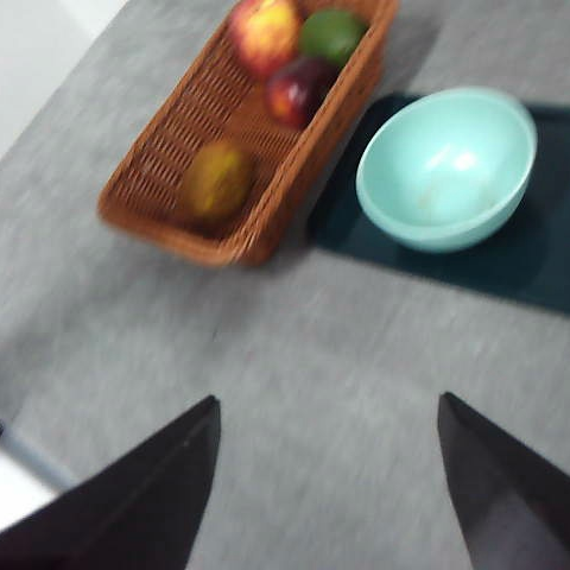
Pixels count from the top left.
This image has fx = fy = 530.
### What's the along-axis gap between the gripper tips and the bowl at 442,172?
12.3 inches forward.

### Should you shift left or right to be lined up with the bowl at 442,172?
Right for the bowl at 442,172.

